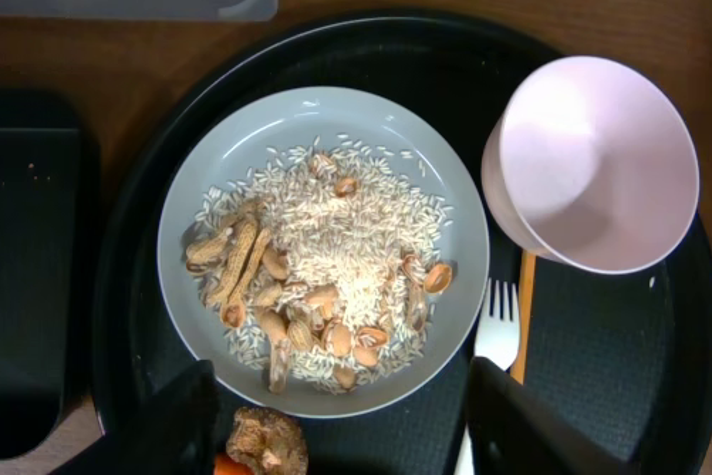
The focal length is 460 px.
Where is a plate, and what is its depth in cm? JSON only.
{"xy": [303, 117], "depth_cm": 28.2}
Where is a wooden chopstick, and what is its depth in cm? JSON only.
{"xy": [526, 275], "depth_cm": 28.1}
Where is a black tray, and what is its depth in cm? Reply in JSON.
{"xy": [441, 61], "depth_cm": 30.4}
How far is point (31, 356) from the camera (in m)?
0.26
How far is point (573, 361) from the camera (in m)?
0.28
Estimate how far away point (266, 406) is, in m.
0.24
